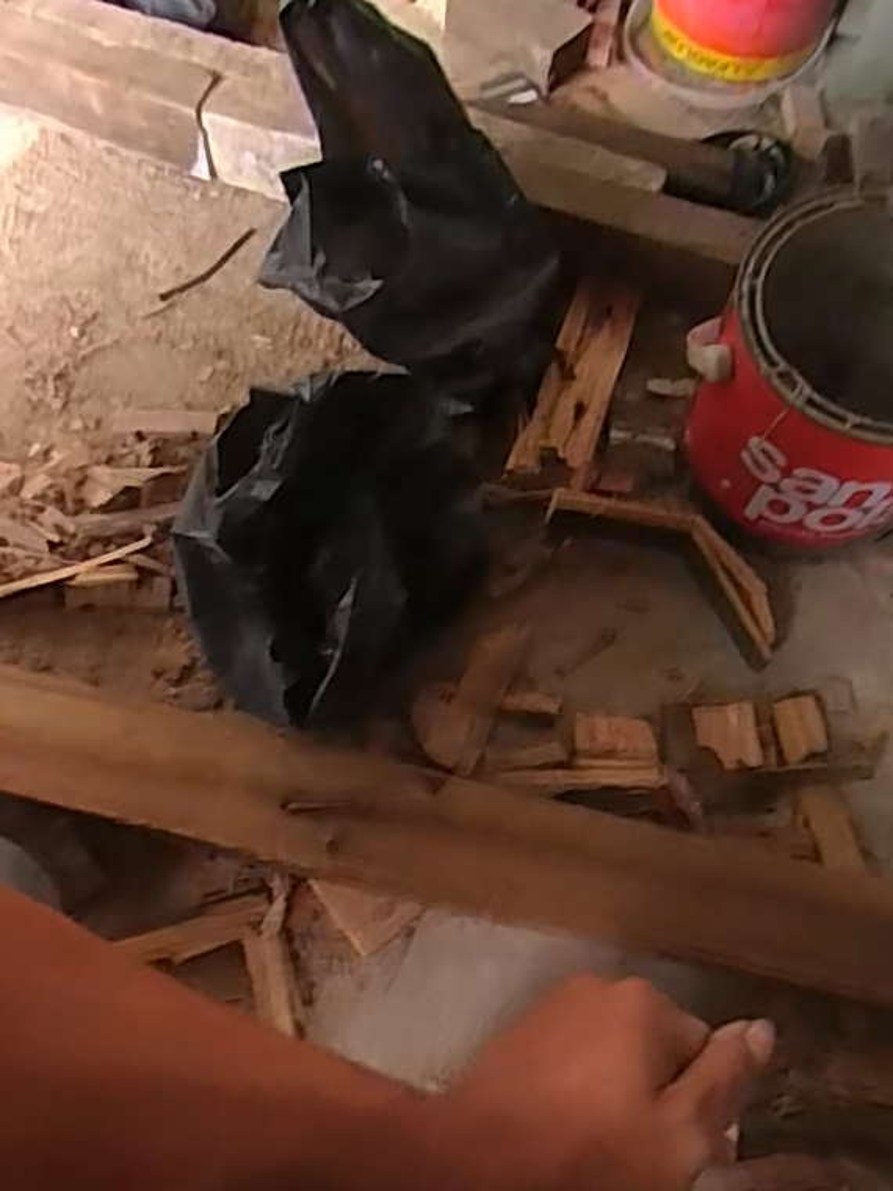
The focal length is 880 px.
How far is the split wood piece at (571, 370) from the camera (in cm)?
58.2
